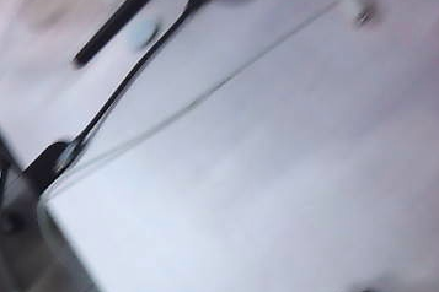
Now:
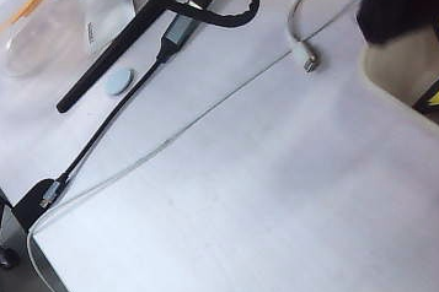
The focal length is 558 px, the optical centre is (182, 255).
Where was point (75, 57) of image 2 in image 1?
[93, 6]
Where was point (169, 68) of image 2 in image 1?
[200, 16]
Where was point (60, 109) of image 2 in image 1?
[78, 64]
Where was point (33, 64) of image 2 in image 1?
[46, 14]
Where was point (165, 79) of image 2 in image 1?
[195, 29]
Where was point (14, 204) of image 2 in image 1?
[24, 167]
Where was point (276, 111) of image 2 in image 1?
[321, 68]
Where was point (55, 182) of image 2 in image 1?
[70, 144]
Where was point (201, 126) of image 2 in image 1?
[234, 85]
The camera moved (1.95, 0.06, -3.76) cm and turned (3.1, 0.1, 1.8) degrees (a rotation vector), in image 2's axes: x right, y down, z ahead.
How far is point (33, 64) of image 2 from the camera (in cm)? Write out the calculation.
Same point in image 1: (46, 14)
Lens distortion: small
With the camera's turn undone = (46, 14) rotated by (-3.1, -0.1, -1.8) degrees = (41, 53)
Disparity in y = 53 − 64 = -11 px
Pixels from centre = 53 − 255 = -202 px
Depth = (focal length × move down − pixels from centre × move ahead) / disparity = (558 × 0.06 − (-202) × (-3.76)) / (-11) = (33.48 − 759.52) / (-11) = -726.04 / (-11) = 66.0 cm
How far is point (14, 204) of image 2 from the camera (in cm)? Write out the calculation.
Same point in image 1: (24, 167)
Lens distortion: small
With the camera's turn undone = (24, 167) rotated by (-3.1, -0.1, -1.8) degrees = (22, 203)
Disparity in x = 22 − 14 = 8 px, too small to triangulate
Estimated depth ≈ 55.7 cm
